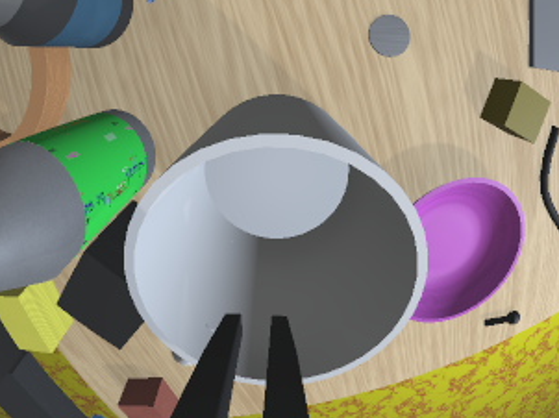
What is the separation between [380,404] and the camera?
66.51 inches

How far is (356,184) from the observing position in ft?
0.54

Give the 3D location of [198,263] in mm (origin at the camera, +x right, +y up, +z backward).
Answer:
(-33, -23, -141)

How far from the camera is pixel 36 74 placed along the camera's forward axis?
0.459 feet

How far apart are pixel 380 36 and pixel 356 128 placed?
51 millimetres

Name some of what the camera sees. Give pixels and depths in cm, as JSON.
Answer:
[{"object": "mug", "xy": [276, 243], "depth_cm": 19.3}, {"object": "block", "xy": [104, 285], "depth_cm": 14.4}, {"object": "coin", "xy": [389, 36], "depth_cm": 15.5}, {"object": "bottle", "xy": [28, 211], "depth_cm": 8.5}, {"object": "bowl", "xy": [467, 245], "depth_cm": 20.3}, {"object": "cube", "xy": [515, 110], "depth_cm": 14.6}]

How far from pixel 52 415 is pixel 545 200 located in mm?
2430

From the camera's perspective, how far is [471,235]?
0.20 metres

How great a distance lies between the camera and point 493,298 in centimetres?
22.9

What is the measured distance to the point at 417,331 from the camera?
23.8cm

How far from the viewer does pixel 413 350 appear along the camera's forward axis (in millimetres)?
246

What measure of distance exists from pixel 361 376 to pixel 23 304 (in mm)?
256

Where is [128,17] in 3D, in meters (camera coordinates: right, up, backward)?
(-0.080, 0.097, -0.149)

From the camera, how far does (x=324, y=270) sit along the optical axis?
15.6 centimetres

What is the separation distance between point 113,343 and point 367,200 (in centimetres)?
14.6
